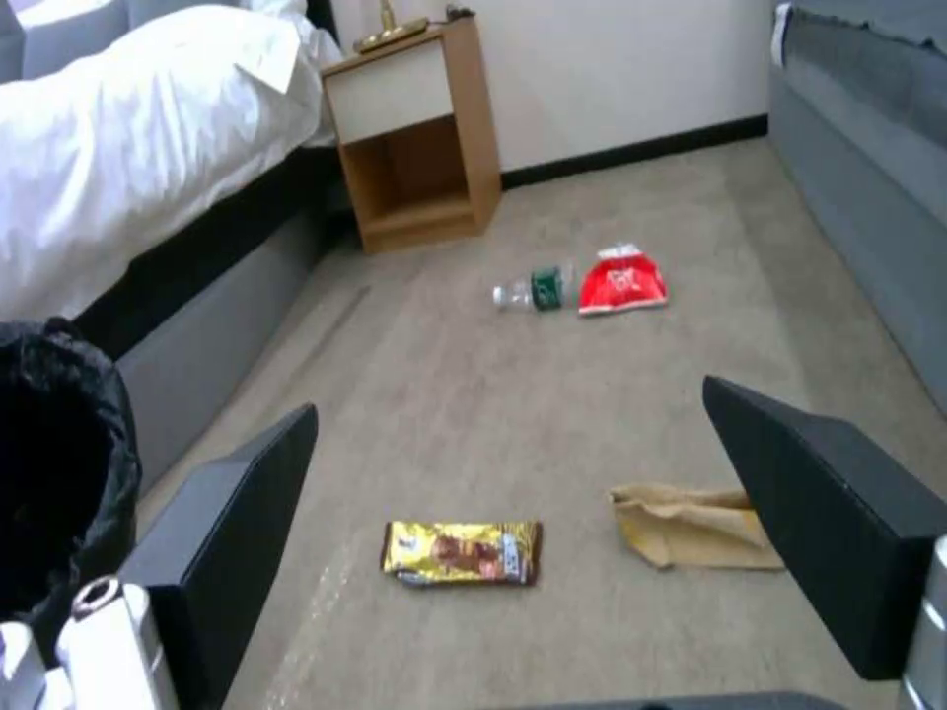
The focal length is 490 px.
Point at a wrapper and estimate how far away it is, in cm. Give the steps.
Position in the image: (462, 552)
Endpoints: (382, 553), (540, 553)
Apparent size = 540 - 382 = 158 px
Real size: about 20.3 cm
Depth = focal length * real size / apparent size = 490 * 20.3 / 158 = 63.0 cm
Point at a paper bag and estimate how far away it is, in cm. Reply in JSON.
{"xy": [692, 528], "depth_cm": 51.6}
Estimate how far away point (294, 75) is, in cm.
122.2
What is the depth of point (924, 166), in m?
0.54
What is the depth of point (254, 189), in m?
1.24
